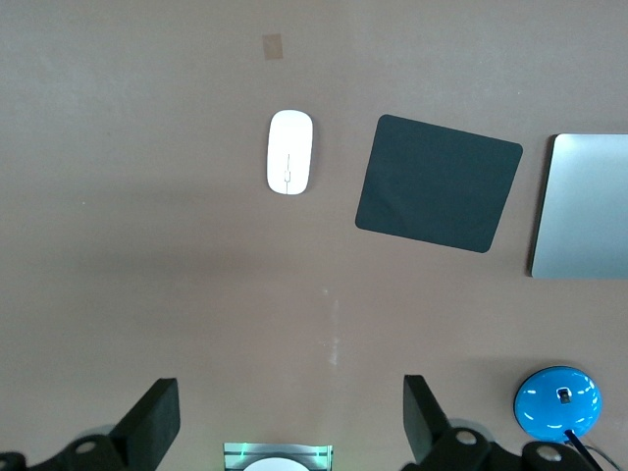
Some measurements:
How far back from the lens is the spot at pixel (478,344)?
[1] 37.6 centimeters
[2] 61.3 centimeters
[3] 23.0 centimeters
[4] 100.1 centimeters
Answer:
2
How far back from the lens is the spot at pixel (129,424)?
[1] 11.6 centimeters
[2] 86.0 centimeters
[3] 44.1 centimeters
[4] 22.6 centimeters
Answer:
1
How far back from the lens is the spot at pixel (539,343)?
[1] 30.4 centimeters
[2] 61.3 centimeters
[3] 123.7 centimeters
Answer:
2
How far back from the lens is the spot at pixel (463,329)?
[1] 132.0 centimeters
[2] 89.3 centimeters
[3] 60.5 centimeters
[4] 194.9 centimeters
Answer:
3
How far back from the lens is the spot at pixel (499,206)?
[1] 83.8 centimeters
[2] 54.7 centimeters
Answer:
2
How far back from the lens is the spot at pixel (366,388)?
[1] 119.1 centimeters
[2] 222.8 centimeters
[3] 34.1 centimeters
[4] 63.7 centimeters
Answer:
4
